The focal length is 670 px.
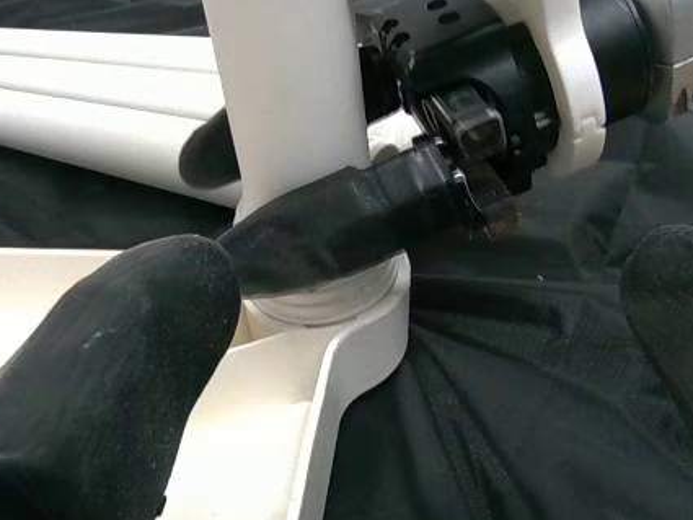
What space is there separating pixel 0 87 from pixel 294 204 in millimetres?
326

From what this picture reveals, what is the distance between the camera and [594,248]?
0.268 meters

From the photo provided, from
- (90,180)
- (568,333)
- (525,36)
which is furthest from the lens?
(90,180)

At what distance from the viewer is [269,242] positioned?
185 mm

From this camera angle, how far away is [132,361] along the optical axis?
0.069 metres

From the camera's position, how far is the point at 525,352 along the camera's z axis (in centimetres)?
22.4

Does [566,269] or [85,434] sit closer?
[85,434]

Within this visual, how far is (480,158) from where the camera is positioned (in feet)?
0.564

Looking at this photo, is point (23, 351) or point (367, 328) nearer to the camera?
point (23, 351)

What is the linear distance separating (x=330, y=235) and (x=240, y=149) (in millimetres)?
40

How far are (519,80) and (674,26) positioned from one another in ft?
0.152

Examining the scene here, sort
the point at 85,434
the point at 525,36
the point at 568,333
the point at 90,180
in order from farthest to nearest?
the point at 90,180 > the point at 568,333 > the point at 525,36 > the point at 85,434

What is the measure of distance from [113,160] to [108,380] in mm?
296

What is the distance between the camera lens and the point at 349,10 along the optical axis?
0.173m

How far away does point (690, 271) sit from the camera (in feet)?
0.269

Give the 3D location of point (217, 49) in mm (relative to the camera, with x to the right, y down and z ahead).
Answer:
(-35, -58, 180)

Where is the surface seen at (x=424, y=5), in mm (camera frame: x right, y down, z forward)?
(23, -75, 191)

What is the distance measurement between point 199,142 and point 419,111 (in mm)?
92

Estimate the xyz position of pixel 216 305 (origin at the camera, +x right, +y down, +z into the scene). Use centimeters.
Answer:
(-1.8, 0.6, 9.3)

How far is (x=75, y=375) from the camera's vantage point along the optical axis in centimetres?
6.3

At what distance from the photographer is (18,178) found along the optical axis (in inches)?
14.16

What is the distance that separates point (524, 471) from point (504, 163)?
8.7 cm

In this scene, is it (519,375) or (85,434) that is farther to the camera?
(519,375)
